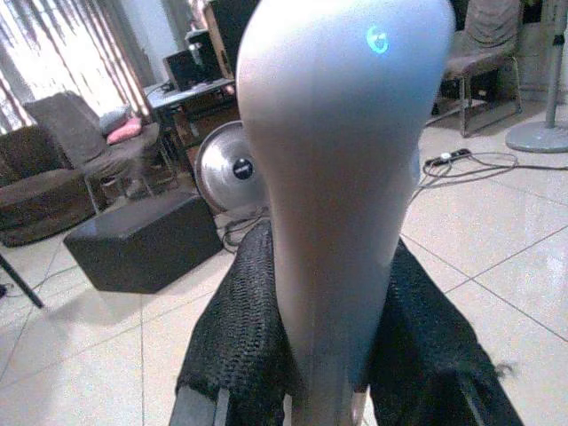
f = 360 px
> depth of the broom handle at (342, 169)
In centimetres, please. Answer in JSON.
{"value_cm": 6.1}
> How far is the spot at pixel (351, 363) from where the picture was taken? In centimetres, please. Answer in JSON.
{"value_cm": 6.6}
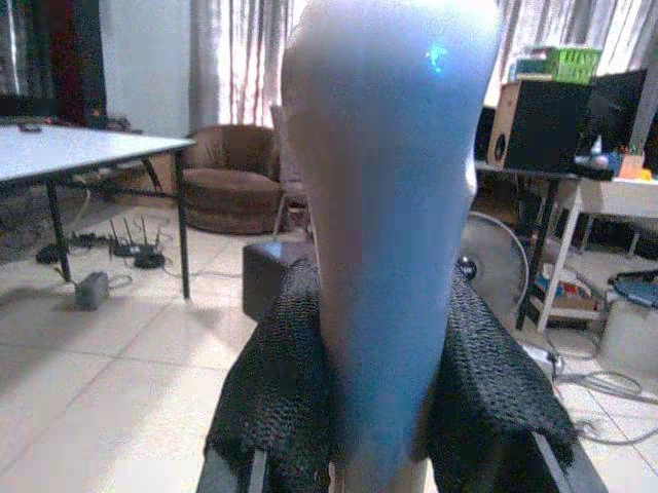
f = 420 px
> depth of the spot at pixel (432, 455)
In centimetres, please. Answer in JSON.
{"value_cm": 7.0}
> How far is the spot at pixel (455, 309) from where the picture was taken? In centimetres, please. Answer in JSON.
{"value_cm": 7.0}
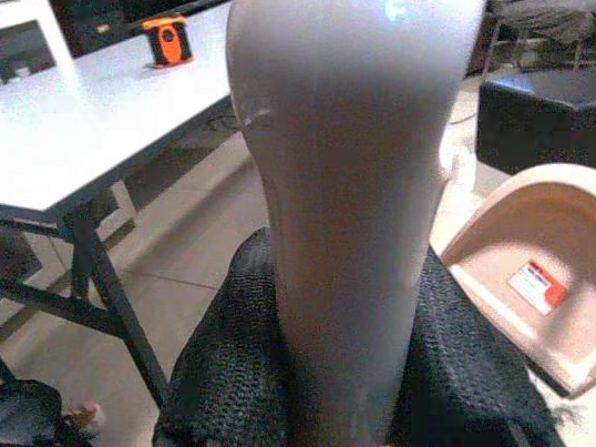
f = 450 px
> depth of the tan dustpan at (553, 275)
In centimetres, please. Answer in JSON.
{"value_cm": 66.0}
> How far is the spot at pixel (443, 284) from where the picture was taken? In centimetres, please. Answer in JSON.
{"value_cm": 6.9}
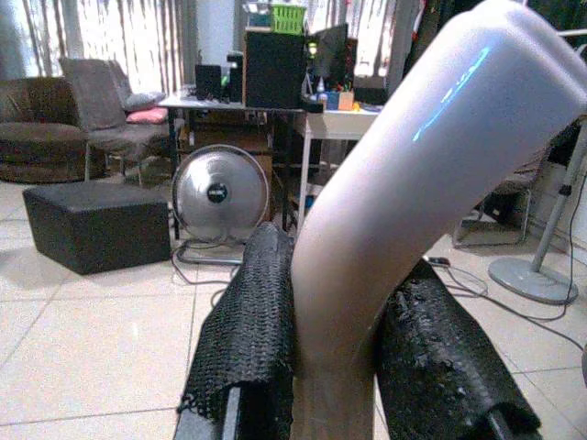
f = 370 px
> depth of the dustpan handle at (404, 211)
In centimetres, please. Answer in JSON.
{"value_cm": 6.1}
> How far is the spot at pixel (215, 186) from where the picture was taken? In centimetres, please. Answer in JSON.
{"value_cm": 150.1}
